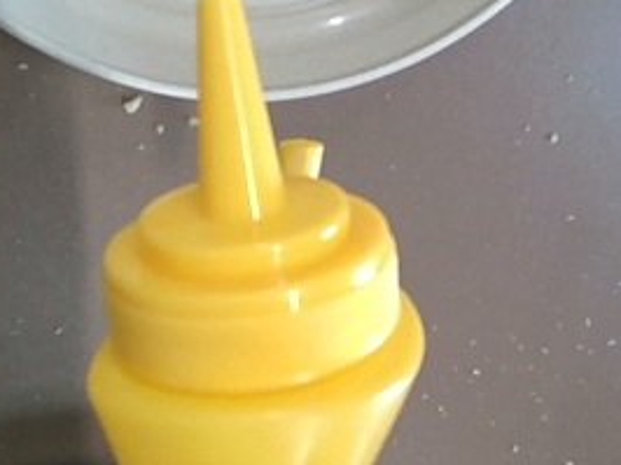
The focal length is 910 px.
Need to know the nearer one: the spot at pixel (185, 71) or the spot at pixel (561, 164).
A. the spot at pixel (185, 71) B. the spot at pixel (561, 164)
A
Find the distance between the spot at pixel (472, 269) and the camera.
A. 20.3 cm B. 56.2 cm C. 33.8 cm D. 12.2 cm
C
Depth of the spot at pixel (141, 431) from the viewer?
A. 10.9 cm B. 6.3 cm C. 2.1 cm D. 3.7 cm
A
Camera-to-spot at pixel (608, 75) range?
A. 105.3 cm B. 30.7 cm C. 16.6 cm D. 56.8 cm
B
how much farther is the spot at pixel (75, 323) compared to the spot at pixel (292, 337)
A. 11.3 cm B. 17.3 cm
B
